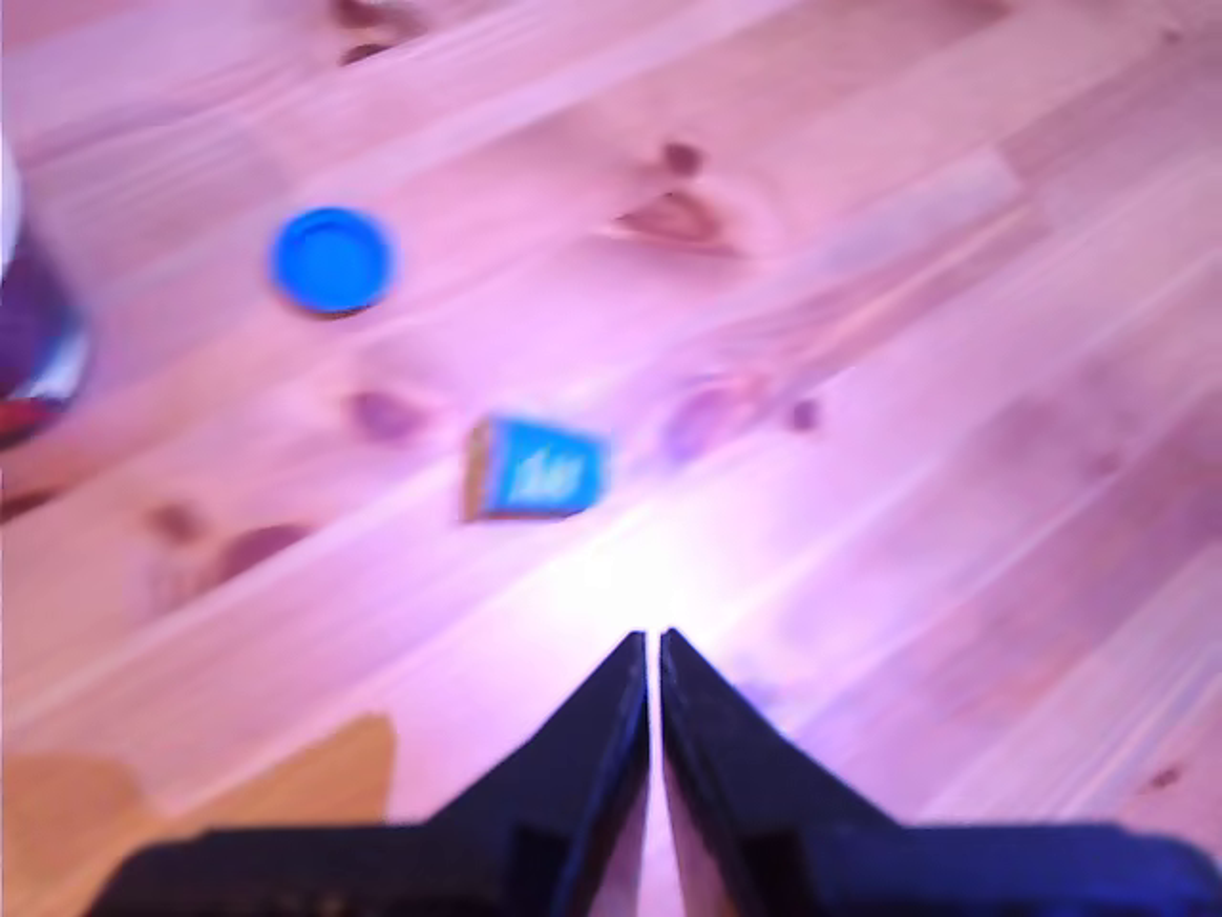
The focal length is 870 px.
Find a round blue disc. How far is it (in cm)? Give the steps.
Position in the image: (331, 258)
Endpoints: (272, 260), (394, 260)
Size in pixels = 394 - 272 = 122 px
Physical size ~ 3.8 cm
Depth = focal length * physical size / size in pixels = 870 * 3.8 / 122 = 27.1 cm
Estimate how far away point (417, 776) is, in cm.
25.7
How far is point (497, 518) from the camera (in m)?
0.281
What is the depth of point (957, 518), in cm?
32.4
